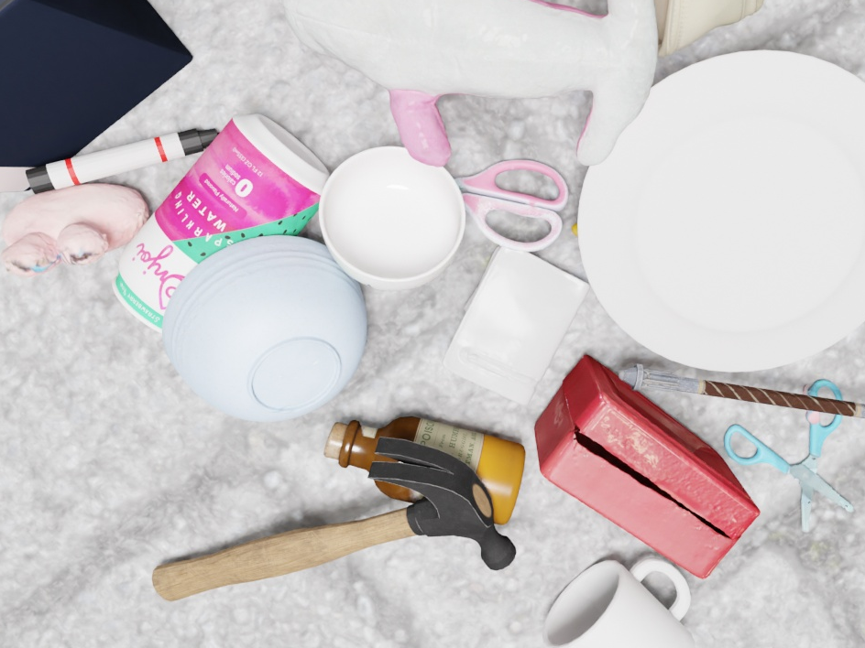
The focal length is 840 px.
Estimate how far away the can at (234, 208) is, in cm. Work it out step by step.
Edge pixels: (295, 138), (146, 324)
True size ≈ 17.9 cm
Size in the image = sqrt((295 - 146)^2 + (324 - 138)^2) = 238 px
Depth = focal length * true size / size in the image = 840 * 17.9 / 238 = 63.2 cm
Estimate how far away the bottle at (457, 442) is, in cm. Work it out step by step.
Edge pixels: (327, 438), (521, 485)
True size ≈ 16.1 cm
Size in the image = sqrt((521 - 327)^2 + (485 - 438)^2) = 200 px
Depth = focal length * true size / size in the image = 840 * 16.1 / 200 = 67.6 cm
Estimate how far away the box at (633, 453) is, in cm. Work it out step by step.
Edge pixels: (550, 401), (735, 542)
True size ≈ 18.1 cm
Size in the image = sqrt((735 - 550)^2 + (542 - 401)^2) = 233 px
Depth = focal length * true size / size in the image = 840 * 18.1 / 233 = 65.3 cm
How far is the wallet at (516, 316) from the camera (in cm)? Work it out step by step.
Edge pixels: (545, 261), (482, 387)
True size ≈ 11.4 cm
Size in the image = sqrt((545 - 482)^2 + (387 - 261)^2) = 141 px
Depth = focal length * true size / size in the image = 840 * 11.4 / 141 = 67.9 cm
